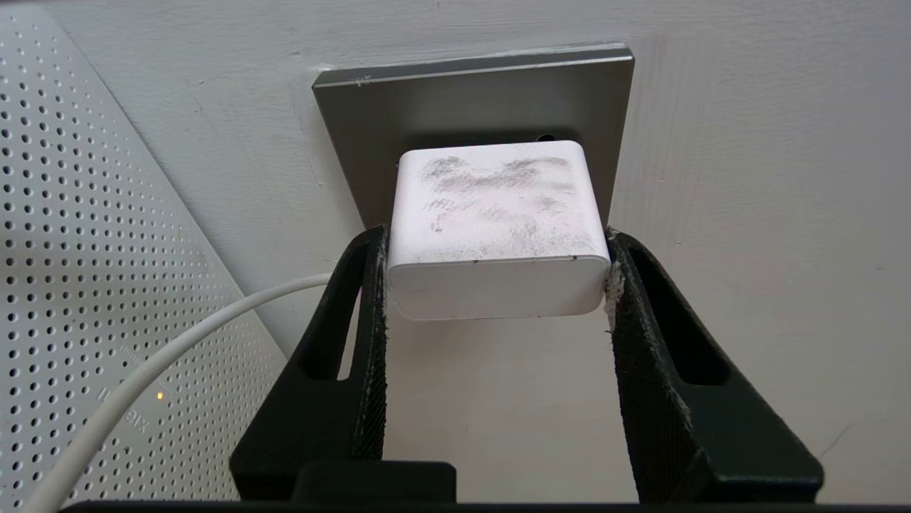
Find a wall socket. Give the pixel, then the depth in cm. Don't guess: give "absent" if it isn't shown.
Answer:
(473, 100), 12.8cm
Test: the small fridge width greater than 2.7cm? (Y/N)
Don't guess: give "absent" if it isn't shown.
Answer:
absent
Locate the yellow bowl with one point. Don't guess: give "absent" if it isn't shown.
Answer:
absent
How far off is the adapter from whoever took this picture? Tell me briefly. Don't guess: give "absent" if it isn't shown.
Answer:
Roughly 12.0cm from the viewpoint.
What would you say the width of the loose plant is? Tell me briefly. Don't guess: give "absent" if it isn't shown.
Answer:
absent
